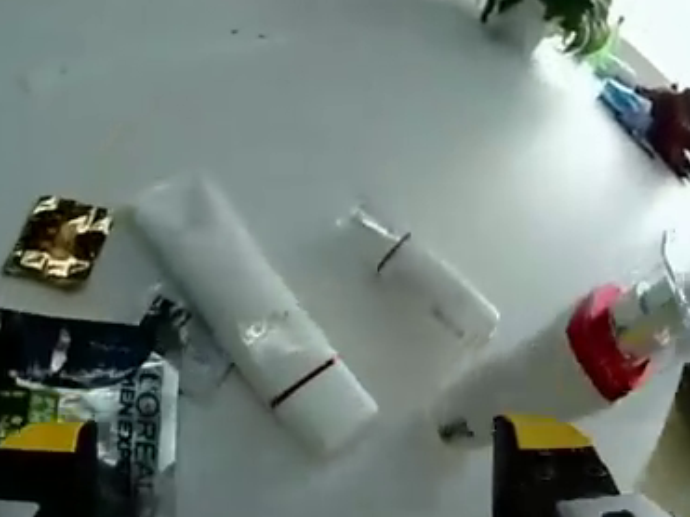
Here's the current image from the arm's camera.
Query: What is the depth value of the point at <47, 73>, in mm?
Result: Somewhere near 276 millimeters.
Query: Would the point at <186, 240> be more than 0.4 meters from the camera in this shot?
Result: Nope.
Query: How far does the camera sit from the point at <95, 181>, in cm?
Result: Estimated at 23.3 centimeters.
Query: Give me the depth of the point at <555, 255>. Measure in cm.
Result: The camera is 34.0 centimeters from the point at <555, 255>.
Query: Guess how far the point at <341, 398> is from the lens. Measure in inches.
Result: About 7.2 inches from the camera.
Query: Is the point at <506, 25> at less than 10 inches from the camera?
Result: Nope.
